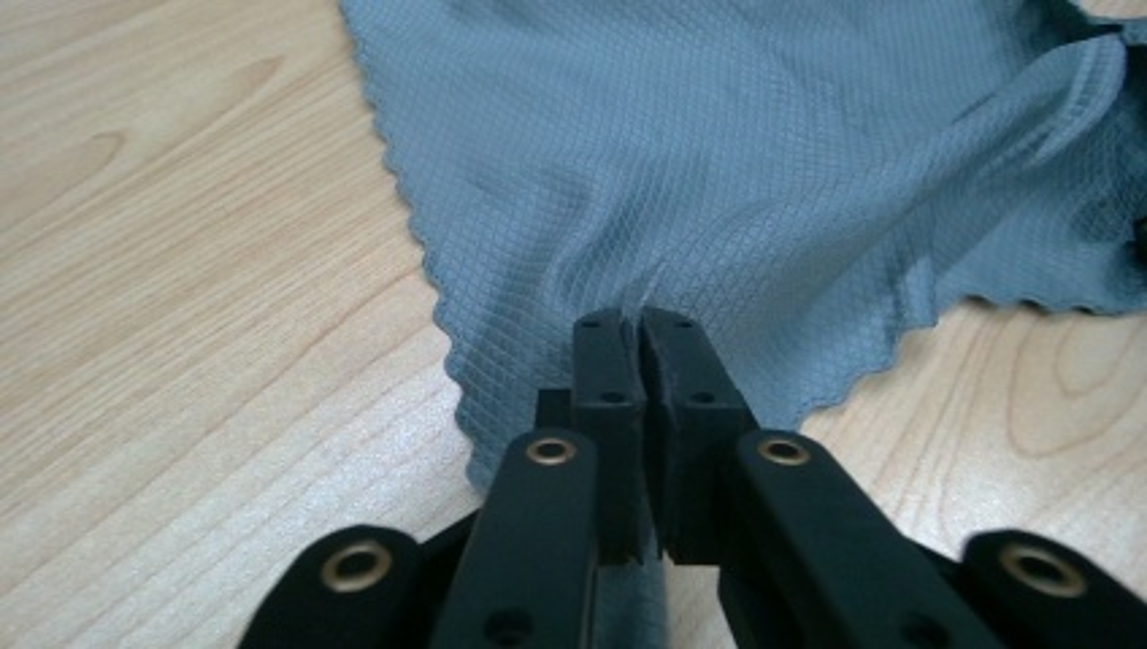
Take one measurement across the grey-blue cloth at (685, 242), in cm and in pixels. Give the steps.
True span ~ 17.5 cm
Edge pixels: (423, 242), (1126, 242)
Span in pixels = 1126 - 423 = 703 px
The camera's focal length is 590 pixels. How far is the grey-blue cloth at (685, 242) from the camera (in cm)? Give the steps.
Depth = focal length * true span / span in pixels = 590 * 17.5 / 703 = 14.7 cm
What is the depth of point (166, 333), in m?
0.136
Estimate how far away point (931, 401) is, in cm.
13.1
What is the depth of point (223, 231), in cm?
15.2
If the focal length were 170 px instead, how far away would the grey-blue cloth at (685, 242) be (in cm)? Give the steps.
Depth = focal length * true span / span in pixels = 170 * 17.5 / 703 = 4.2 cm
